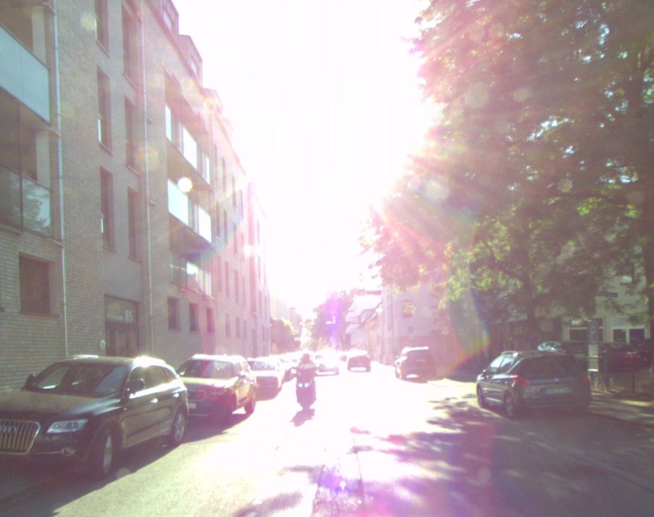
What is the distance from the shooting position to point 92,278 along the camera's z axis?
574 inches

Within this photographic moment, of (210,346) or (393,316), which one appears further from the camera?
(393,316)

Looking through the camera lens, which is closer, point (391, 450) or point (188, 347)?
point (391, 450)

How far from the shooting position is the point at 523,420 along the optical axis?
36.5 feet

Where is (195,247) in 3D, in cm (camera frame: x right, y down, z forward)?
(-648, -38, 2731)

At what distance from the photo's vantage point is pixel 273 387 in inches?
820

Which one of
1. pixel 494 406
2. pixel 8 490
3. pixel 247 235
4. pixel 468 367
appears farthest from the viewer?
pixel 247 235

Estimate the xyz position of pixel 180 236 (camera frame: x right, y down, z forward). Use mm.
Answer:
(-6630, -815, 25198)

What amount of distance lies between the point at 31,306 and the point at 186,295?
10628 millimetres

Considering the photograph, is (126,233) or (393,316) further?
(393,316)

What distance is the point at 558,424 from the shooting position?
33.8ft

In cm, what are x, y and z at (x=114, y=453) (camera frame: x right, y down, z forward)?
(-309, 282, 750)

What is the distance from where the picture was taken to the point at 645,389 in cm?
1412

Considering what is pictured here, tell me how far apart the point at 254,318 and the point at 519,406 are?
30.7 meters

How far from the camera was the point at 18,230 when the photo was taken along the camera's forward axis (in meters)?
11.8

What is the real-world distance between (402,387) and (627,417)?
12.0 metres

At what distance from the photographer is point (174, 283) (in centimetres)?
2146

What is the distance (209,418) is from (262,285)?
1325 inches

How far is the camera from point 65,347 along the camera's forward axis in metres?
12.6

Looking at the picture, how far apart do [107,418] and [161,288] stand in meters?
12.9

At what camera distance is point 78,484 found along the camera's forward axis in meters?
7.44

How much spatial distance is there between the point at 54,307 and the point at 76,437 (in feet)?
22.5

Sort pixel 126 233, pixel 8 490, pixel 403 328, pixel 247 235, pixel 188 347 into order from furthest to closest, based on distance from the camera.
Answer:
1. pixel 403 328
2. pixel 247 235
3. pixel 188 347
4. pixel 126 233
5. pixel 8 490
